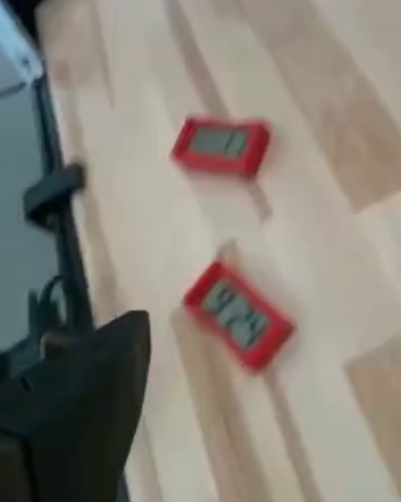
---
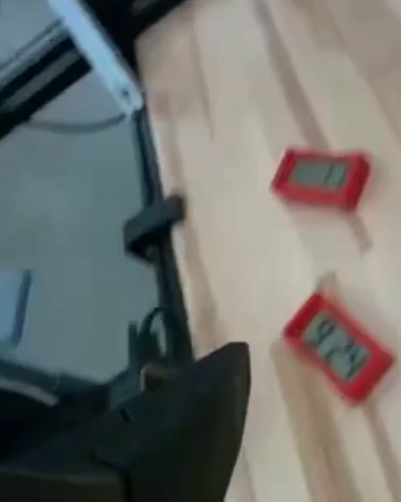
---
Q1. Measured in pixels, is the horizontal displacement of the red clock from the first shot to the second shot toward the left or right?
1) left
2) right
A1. 2

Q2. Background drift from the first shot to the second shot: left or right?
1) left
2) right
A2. 2

